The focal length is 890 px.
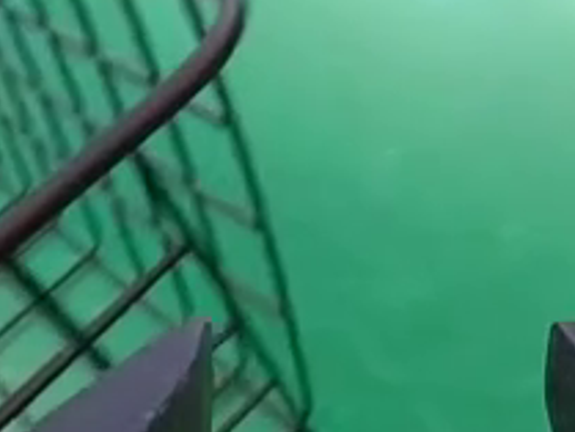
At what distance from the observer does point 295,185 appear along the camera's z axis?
0.306 m

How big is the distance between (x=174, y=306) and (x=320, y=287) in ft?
0.163

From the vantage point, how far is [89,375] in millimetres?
281

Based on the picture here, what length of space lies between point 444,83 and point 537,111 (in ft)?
0.128

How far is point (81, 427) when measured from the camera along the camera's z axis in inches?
3.00

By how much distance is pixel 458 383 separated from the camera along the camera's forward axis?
0.760 feet

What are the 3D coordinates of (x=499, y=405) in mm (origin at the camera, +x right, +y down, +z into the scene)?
(54, 48, 223)

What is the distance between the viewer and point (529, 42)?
0.313 metres

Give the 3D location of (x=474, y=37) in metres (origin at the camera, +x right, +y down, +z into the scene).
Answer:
(0.069, -0.065, 0.325)

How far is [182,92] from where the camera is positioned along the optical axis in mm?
137

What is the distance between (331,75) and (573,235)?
0.412ft

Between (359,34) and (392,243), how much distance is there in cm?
11.3

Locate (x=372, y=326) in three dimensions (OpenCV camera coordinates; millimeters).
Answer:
(25, 31, 254)

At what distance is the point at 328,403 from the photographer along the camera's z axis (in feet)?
0.793

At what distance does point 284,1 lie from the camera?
0.390 meters

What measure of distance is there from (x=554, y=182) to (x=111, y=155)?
0.170 meters

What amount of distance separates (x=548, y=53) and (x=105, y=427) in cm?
26.3

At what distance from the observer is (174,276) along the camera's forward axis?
0.294 meters
